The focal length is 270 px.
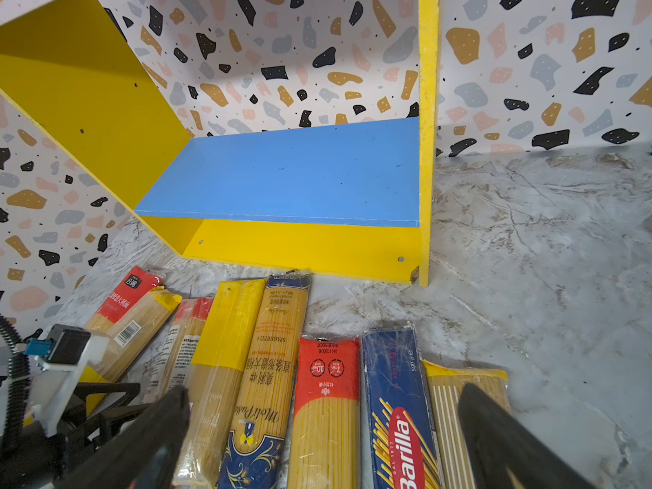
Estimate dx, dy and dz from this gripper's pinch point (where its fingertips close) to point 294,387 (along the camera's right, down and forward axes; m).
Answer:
(-0.042, 0.137, 0.289)

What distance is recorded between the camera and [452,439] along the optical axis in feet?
0.928

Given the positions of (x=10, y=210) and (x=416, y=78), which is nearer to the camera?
(x=416, y=78)

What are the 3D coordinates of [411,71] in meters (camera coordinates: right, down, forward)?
(0.153, -0.290, 0.488)

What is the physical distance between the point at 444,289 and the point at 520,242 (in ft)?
0.450

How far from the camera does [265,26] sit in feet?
1.595

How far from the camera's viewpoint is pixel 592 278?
36.3 centimetres

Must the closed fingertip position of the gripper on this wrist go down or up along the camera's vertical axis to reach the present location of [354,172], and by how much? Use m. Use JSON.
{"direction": "up", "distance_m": 0.146}

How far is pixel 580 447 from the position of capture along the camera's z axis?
0.279m

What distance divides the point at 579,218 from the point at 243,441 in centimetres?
55.6

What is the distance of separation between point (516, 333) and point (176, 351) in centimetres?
49.0

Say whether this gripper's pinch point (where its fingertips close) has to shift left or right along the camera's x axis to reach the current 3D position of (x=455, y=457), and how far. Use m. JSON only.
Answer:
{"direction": "right", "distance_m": 0.130}

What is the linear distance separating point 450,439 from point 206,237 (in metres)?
0.545

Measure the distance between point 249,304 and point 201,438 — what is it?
17.7 cm

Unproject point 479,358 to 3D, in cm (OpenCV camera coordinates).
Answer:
(19.2, 13.4, 34.6)

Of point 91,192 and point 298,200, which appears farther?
point 91,192

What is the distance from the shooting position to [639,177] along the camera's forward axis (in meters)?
0.426

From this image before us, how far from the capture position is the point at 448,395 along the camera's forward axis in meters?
0.308

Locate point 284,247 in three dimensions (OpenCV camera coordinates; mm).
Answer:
(-80, 4, 528)

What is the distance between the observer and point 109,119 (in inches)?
17.47

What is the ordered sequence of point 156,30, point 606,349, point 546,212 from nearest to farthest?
point 606,349 < point 546,212 < point 156,30

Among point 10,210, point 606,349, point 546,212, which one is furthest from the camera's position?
point 10,210

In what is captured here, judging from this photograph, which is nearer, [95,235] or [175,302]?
[175,302]

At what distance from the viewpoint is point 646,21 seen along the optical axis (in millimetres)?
370

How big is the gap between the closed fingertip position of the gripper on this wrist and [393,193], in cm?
29.0

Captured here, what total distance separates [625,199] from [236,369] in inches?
24.63

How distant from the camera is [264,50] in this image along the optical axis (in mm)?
518
